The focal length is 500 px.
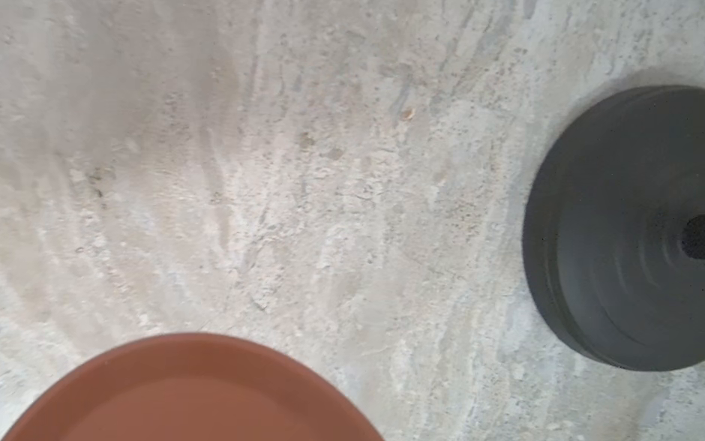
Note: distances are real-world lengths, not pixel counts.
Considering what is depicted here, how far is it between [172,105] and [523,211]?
158 millimetres

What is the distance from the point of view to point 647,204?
0.822 ft

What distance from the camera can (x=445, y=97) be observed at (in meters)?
0.230

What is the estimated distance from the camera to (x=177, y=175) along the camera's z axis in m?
0.186

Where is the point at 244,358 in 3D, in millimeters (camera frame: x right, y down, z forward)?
(-19, 22, 84)

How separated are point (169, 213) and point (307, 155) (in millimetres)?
60

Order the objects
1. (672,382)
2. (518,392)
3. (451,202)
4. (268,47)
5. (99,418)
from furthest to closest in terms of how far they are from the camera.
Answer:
(672,382) > (518,392) > (451,202) > (268,47) > (99,418)

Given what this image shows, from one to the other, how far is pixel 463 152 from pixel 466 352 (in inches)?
3.20

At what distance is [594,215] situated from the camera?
0.798 feet

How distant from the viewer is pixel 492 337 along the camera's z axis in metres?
0.254

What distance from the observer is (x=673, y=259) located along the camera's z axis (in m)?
0.258

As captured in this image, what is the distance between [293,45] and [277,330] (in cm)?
10.8

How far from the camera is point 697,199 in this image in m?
0.260

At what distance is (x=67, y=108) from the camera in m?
0.166

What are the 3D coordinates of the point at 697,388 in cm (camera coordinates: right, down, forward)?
(15.1, 7.2, 30.2)

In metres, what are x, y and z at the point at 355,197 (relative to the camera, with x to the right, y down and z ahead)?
(-0.002, -0.009, 0.219)

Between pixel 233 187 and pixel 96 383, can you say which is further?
pixel 233 187

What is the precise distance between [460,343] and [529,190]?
6.9 cm

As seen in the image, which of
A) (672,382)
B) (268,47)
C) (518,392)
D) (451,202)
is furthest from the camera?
(672,382)

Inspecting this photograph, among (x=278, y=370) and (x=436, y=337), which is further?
(x=436, y=337)

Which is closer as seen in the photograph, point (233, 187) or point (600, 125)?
point (233, 187)

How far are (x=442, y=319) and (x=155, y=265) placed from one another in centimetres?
12.7

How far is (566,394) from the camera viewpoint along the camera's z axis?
0.897 feet
